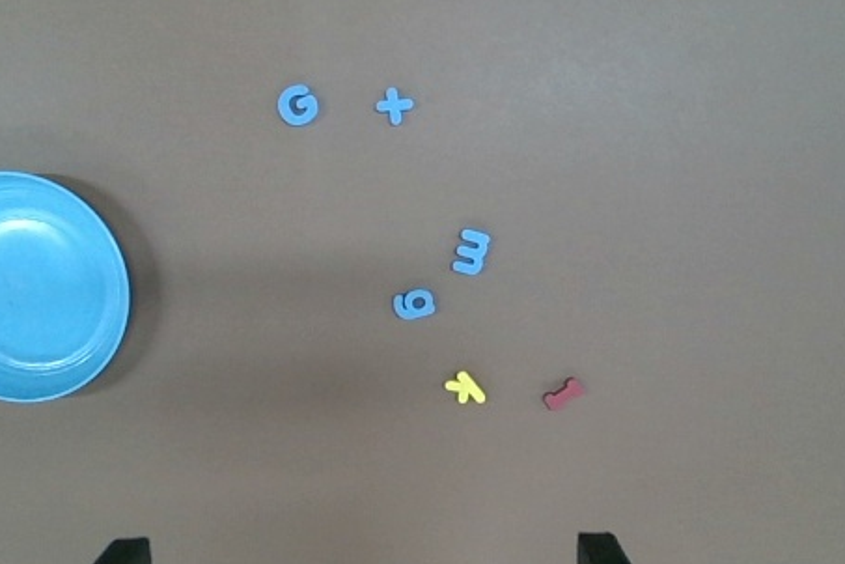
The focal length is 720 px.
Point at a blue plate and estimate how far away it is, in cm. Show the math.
Pixel: (12, 271)
Endpoints: (14, 172), (14, 400)
Size in the image = 400 - 172 = 228 px
Real size ≈ 19.7 cm
Distance = focal length · real size / size in the image = 720 · 19.7 / 228 = 62.2 cm
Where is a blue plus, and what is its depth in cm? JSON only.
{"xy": [394, 105], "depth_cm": 59.2}
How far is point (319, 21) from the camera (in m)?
0.584
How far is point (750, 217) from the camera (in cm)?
60.0
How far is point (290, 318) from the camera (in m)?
0.628
